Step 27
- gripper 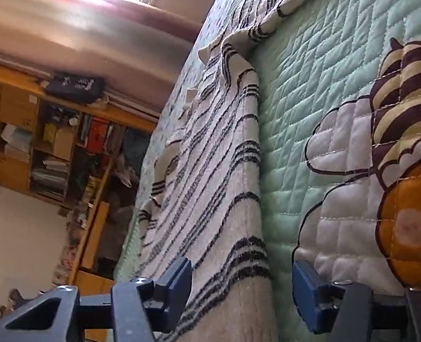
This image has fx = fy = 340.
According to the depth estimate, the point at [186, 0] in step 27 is two hundred seventeen centimetres from the camera.
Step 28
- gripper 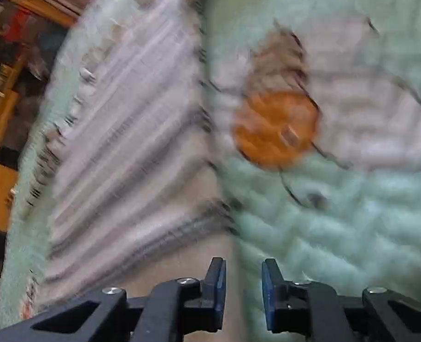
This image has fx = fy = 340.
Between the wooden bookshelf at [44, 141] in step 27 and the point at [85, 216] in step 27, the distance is seventy centimetres.
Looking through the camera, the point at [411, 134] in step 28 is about thirteen centimetres away.
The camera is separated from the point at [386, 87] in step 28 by fifteen centimetres.
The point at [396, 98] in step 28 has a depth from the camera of fourteen centimetres.
